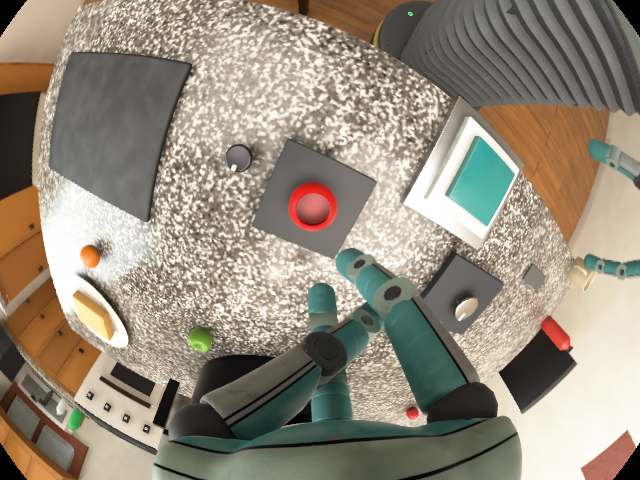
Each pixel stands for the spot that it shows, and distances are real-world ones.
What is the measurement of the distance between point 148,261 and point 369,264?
16.53 inches

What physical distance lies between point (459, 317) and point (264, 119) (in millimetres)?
487

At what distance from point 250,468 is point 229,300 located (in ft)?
1.337

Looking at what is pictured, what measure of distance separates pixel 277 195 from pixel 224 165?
0.089 meters

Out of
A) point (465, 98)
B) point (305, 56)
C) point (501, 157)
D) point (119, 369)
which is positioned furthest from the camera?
point (119, 369)

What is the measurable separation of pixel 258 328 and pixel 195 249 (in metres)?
0.197

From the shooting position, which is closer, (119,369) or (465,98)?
(465,98)

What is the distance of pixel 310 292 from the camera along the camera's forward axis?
14.2cm

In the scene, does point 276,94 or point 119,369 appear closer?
point 276,94

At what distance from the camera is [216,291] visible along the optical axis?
0.375 m

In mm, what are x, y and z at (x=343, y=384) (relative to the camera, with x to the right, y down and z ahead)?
(11, 70, 95)

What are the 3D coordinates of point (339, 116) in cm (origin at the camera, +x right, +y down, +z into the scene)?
(2.5, -16.1, 26.7)

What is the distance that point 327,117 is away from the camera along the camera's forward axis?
0.268m

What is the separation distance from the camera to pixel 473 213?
28.8cm

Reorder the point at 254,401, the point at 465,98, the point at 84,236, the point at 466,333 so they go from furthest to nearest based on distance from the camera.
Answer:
the point at 465,98 > the point at 466,333 > the point at 84,236 > the point at 254,401

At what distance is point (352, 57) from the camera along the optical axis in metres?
0.231

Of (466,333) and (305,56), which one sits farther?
(466,333)

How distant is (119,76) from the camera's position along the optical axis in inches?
7.54

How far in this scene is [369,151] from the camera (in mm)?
289

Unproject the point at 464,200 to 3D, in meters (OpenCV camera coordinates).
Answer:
(0.207, -0.057, 0.278)

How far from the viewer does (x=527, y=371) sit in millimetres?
803

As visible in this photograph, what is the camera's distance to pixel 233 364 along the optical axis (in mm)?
429

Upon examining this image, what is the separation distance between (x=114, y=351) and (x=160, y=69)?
827mm
